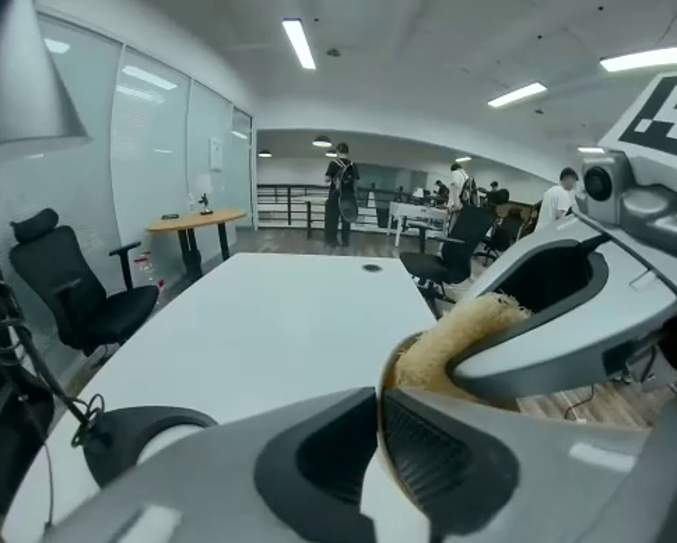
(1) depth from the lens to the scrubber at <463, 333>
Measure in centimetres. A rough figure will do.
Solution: ~8 cm
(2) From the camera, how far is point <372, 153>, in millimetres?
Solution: ~4159 mm
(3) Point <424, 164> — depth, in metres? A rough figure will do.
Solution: ~4.12 m
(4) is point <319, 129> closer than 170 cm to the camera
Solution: No
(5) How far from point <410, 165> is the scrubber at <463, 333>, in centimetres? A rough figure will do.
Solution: ~496 cm
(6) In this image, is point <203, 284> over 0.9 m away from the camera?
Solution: No
